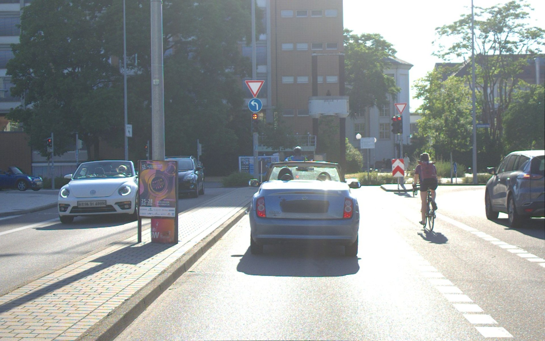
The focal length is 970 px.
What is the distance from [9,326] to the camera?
773 centimetres

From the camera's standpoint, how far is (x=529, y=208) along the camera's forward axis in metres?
20.2

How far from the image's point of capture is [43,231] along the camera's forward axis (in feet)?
65.1

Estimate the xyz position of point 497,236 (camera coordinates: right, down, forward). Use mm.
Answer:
(4301, 1311, 18442)

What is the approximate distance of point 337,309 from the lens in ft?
31.8

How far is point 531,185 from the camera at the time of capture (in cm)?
2020

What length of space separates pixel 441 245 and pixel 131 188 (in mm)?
8394

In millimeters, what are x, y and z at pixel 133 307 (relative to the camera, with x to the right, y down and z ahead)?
(-1241, 1258, 8784)

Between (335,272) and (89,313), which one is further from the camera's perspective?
(335,272)

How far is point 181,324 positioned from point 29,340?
73.3 inches

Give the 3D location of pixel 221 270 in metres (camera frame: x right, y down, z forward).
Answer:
(-0.63, 1.33, 12.60)

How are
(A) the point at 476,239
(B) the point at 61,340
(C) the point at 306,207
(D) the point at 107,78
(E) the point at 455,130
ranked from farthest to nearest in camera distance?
(D) the point at 107,78 > (E) the point at 455,130 > (A) the point at 476,239 > (C) the point at 306,207 > (B) the point at 61,340

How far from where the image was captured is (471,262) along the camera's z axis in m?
14.1

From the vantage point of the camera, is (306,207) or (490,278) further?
(306,207)

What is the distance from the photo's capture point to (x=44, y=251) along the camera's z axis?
15.3 m

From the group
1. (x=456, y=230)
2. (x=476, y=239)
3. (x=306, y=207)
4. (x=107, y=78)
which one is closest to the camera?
(x=306, y=207)

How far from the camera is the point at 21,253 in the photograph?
15.0m

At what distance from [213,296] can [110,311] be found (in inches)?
75.9

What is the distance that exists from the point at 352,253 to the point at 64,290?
6252 mm

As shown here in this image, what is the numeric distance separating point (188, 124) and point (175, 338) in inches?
2817

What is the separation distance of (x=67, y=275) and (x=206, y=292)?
1618 millimetres

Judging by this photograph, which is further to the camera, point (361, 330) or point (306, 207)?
point (306, 207)

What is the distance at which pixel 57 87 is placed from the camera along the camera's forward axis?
78697mm
